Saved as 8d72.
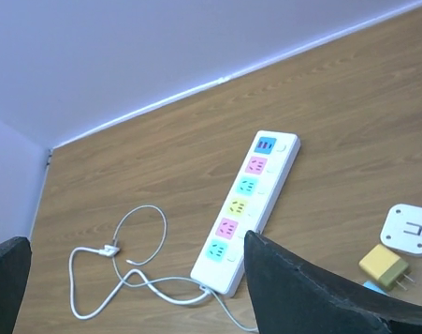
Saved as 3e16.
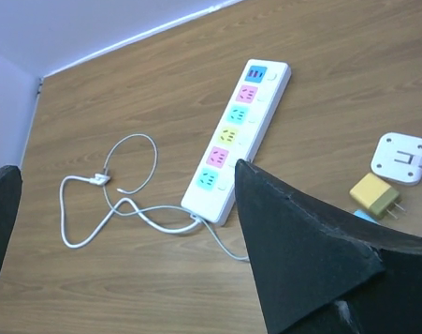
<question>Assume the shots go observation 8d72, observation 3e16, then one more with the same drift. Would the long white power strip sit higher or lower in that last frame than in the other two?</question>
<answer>higher</answer>
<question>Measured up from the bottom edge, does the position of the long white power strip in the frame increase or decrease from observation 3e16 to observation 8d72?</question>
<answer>decrease</answer>
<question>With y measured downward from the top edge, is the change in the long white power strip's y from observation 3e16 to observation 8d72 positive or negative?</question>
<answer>positive</answer>
